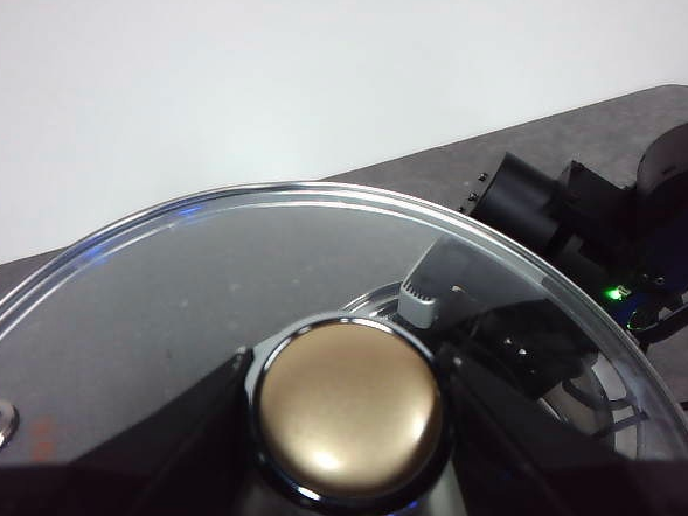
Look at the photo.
Question: Between pixel (94, 427) and pixel (54, 46), what's closest to the camera?
Answer: Pixel (94, 427)

Question: closer to camera: pixel (168, 34) or pixel (616, 417)?
Answer: Pixel (616, 417)

Question: what depth is pixel (212, 58) at
Measure in cm.
Answer: 73.0 cm

Question: nearer the camera? pixel (453, 84) or pixel (571, 292)
Answer: Pixel (571, 292)

